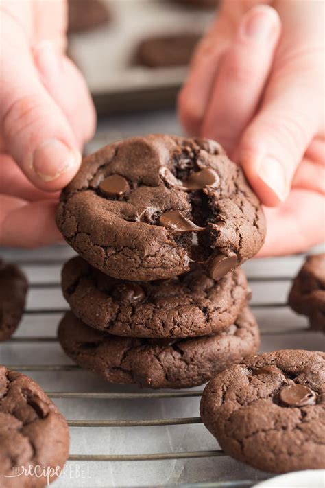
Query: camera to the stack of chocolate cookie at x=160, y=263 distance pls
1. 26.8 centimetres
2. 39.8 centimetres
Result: 1
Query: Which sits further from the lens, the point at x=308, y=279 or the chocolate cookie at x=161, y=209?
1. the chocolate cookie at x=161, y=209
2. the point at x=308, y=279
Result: 2
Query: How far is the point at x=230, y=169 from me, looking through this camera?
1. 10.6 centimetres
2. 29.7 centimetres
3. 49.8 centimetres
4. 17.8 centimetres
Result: 2
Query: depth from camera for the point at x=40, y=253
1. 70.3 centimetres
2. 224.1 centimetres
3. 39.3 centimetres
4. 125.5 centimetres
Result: 3
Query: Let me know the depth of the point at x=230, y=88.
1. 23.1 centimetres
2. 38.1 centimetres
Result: 2
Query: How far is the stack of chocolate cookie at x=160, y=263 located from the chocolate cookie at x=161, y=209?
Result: 2.0 centimetres.
